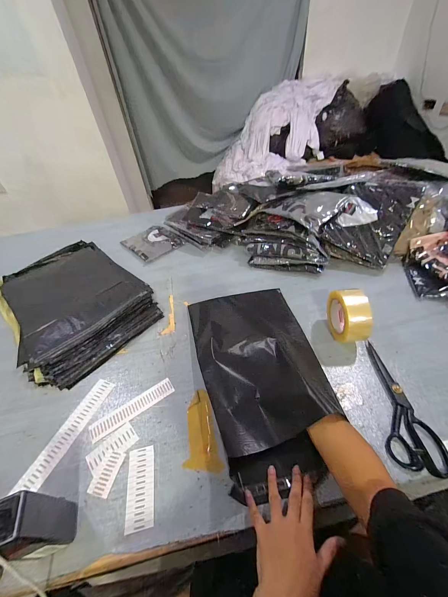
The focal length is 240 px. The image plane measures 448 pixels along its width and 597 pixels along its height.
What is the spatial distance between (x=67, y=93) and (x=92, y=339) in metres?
1.273

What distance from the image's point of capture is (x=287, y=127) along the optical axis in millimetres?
1834

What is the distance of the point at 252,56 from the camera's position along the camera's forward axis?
5.918ft

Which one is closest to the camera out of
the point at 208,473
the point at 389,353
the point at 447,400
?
the point at 208,473

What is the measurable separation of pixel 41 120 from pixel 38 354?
4.265 feet

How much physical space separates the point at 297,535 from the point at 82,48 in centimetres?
251.3

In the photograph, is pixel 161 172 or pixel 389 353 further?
pixel 161 172

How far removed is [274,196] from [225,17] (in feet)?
6.060

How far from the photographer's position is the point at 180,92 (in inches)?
74.49

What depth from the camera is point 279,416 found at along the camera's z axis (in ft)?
1.339

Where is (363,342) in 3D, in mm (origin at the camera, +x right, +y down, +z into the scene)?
(317, 101, 538)

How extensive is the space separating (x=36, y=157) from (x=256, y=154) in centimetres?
147.5

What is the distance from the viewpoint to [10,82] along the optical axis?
112.3cm

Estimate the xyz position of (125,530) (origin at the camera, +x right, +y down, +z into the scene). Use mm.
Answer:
(-147, 346, 352)

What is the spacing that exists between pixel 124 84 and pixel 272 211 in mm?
1855

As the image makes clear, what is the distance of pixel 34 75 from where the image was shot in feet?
3.646

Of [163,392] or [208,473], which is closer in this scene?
[208,473]

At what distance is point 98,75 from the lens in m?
1.659

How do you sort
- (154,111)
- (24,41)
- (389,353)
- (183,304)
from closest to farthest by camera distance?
(389,353) → (183,304) → (24,41) → (154,111)

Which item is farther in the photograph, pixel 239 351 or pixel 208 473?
pixel 239 351

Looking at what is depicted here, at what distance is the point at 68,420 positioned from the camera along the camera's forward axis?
48.4cm

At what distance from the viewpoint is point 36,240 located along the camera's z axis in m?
1.408

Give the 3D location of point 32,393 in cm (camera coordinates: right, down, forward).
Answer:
(-43.3, 21.4, 53.3)
